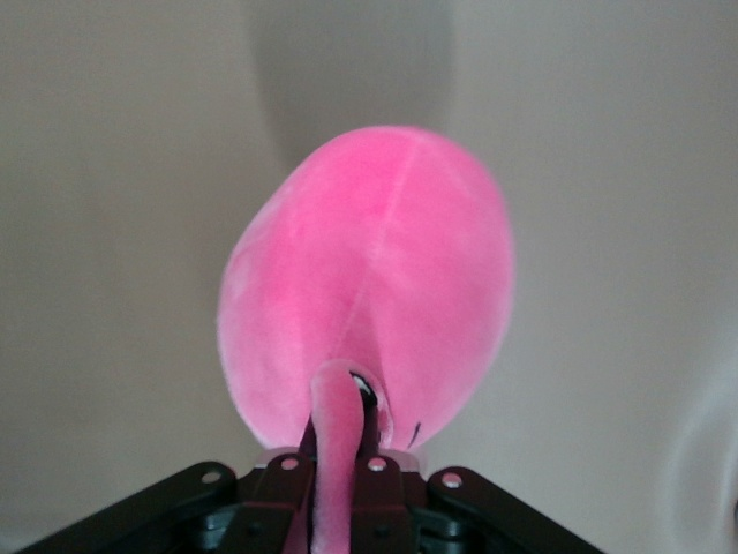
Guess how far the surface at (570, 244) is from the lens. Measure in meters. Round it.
0.42
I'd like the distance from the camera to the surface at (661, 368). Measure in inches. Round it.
18
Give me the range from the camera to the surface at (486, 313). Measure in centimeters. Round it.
19
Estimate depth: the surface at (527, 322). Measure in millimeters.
462
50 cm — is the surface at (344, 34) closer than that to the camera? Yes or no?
yes
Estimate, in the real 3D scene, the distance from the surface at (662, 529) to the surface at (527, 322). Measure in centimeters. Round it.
36
